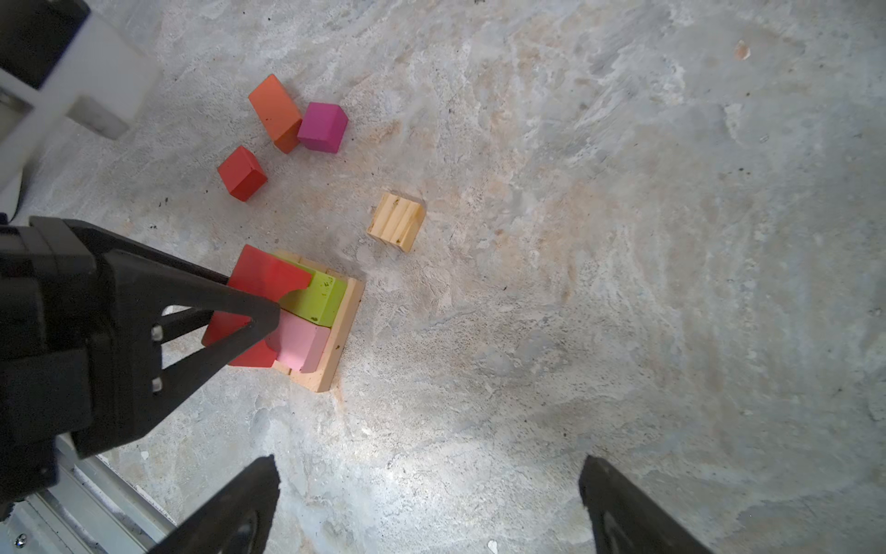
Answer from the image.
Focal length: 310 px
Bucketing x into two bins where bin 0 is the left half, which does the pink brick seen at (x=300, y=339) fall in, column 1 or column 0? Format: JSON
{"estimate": "column 0"}

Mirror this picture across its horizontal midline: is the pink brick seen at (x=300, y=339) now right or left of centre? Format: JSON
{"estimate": "left"}

